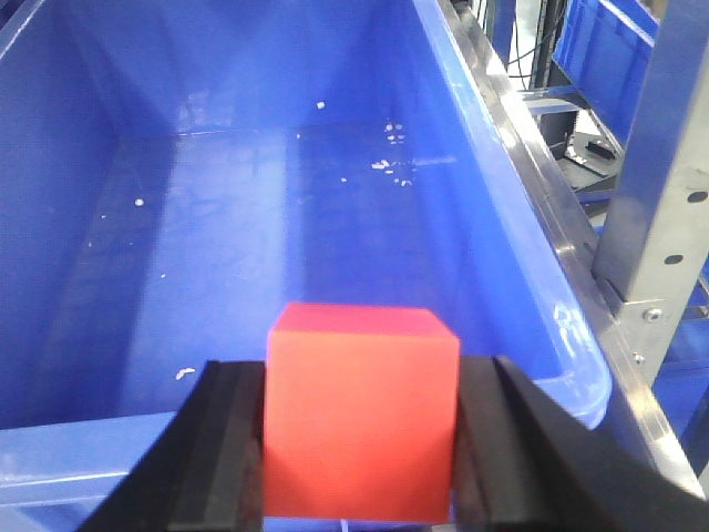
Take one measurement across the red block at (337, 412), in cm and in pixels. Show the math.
Real size ≈ 3.3 cm
Opposite edges: (264, 409), (456, 417)
Size in the image = √((456 - 264)² + (417 - 409)²) = 192 px
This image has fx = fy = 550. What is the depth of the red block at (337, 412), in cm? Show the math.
Distance from the camera = focal length × real size / size in the image = 550 × 3.3 / 192 = 9.5 cm
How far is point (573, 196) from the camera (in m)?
0.545
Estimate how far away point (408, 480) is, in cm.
9.9
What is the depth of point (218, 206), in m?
0.537
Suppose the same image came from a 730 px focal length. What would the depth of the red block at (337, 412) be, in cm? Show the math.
Distance from the camera = focal length × real size / size in the image = 730 × 3.3 / 192 = 12.5 cm
